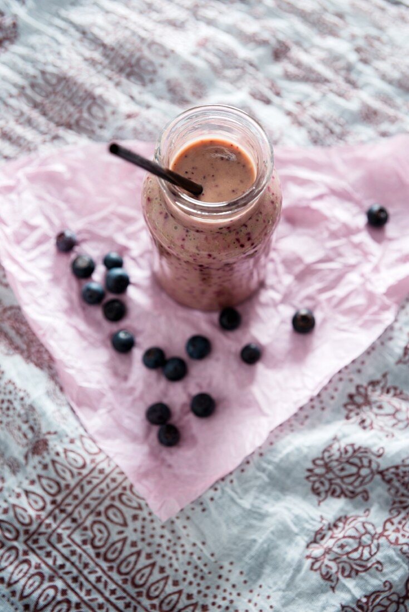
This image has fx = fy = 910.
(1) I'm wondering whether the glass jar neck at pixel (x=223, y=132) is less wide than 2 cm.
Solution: no
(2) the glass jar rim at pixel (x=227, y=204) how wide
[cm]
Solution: approximately 5.5 cm
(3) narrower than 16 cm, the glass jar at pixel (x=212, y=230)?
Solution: yes
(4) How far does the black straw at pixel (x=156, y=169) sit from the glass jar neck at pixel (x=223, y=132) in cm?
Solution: approximately 7.5 cm
